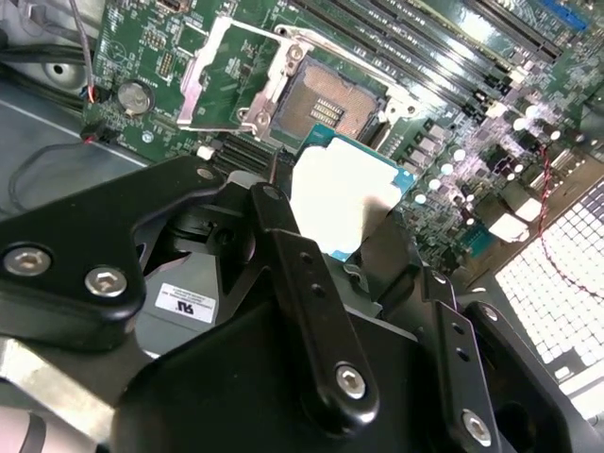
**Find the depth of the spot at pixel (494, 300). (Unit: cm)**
26.6

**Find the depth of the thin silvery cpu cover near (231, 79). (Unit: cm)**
23.5

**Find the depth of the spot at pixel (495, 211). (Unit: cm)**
26.4

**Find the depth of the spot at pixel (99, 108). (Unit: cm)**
24.8

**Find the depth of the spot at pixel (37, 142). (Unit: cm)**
22.9

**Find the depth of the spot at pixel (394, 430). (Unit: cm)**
6.6

